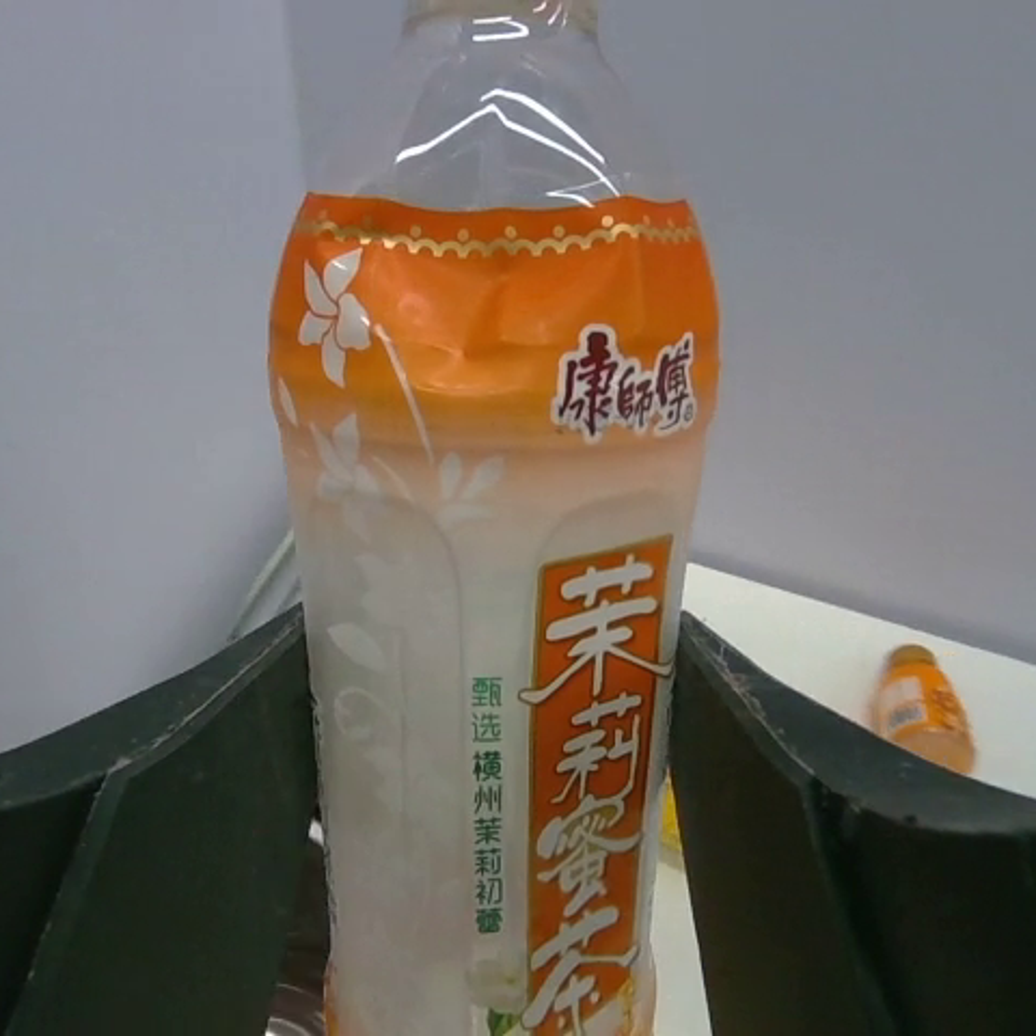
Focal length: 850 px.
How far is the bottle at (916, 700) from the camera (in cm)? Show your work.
True size ≈ 6.7 cm
Endpoints: (879, 686), (968, 720)
Size in the image = √((968 − 879)² + (720 − 686)²) = 95 px
Depth = focal length × true size ÷ size in the image = 850 × 6.7 ÷ 95 = 59.9 cm
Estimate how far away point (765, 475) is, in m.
0.691
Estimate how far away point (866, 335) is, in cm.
57.8
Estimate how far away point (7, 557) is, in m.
0.438
